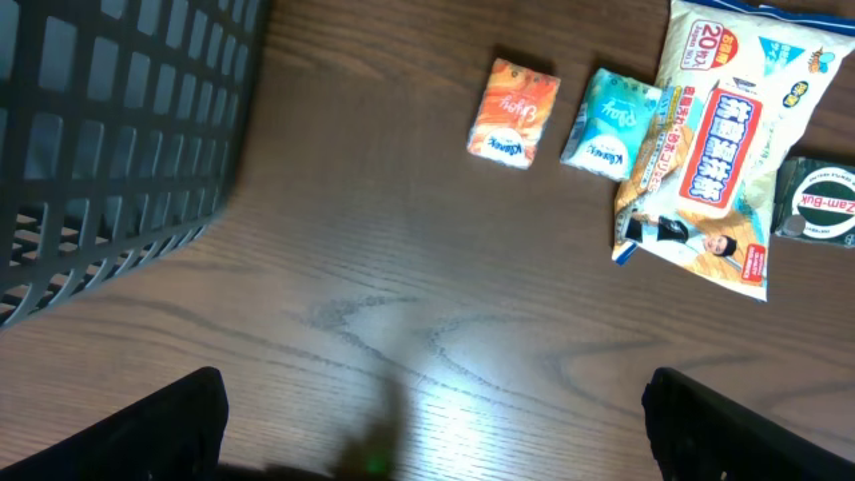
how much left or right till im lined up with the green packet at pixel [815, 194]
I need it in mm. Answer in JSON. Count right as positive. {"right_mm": 301}
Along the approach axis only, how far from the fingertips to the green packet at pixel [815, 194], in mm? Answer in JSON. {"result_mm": 248}
